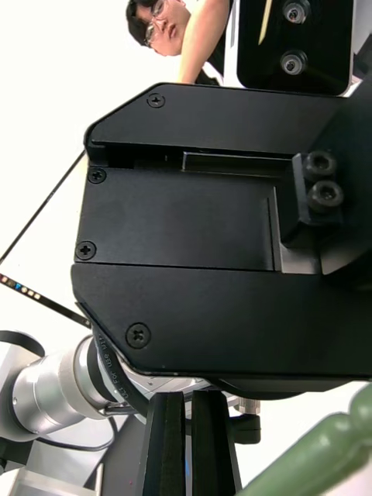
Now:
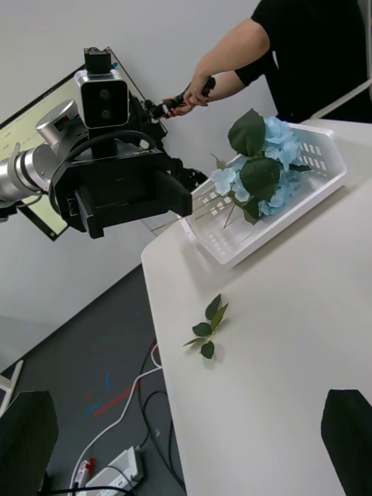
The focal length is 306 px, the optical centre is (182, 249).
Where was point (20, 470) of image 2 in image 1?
on the gripper
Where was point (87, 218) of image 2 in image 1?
moved
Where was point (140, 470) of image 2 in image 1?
out of view
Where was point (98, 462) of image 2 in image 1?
out of view
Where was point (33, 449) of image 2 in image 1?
on the gripper
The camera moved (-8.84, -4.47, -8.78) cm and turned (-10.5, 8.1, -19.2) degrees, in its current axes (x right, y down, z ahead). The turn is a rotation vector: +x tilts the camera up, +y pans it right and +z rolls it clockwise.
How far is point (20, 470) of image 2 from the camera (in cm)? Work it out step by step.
Same point in image 1: it moves with the camera, so can't triangulate
Depth ≈ 8.0 cm
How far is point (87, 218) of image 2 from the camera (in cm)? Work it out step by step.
Same point in image 1: it moved, so can't triangulate
Depth ≈ 23.2 cm
